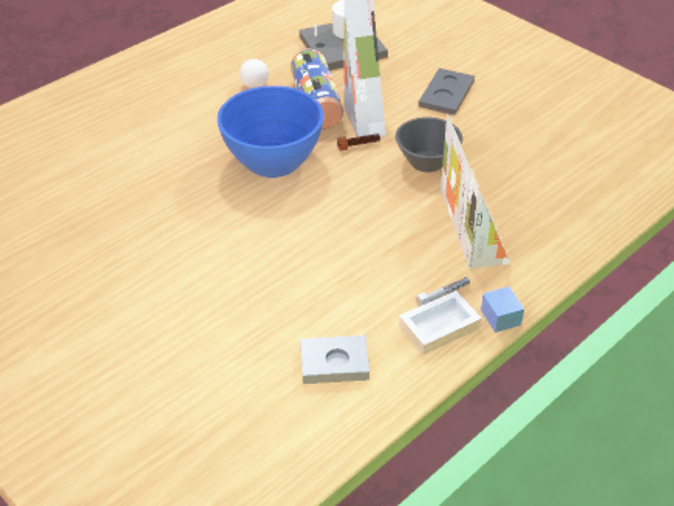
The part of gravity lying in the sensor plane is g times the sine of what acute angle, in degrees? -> 46°.
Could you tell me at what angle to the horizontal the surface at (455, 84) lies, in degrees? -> 5°.
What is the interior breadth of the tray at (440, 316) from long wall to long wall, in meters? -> 0.03 meters.
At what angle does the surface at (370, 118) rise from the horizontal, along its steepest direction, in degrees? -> 66°.
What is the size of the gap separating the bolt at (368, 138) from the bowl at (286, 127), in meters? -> 0.04 meters.
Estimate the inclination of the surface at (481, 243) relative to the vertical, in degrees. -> 0°.
